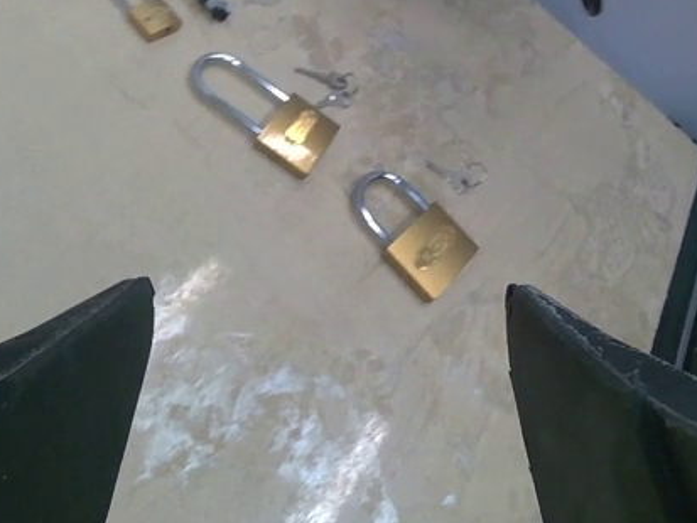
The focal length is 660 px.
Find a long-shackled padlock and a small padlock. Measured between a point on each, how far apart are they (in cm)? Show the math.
Long-shackled padlock: at (152, 16), depth ~ 48.2 cm
Small padlock: at (432, 248), depth ~ 48.5 cm
Difference in the image plane ~ 26.8 cm
Depth difference = 48.5 - 48.2 = 0.3 cm
Distance = sqrt(difference in the image plane**2 + depth difference**2) = sqrt(26.8**2 + 0.3**2) = 26.8 cm
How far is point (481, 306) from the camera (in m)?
0.499
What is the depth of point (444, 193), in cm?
53.7
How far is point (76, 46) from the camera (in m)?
0.453
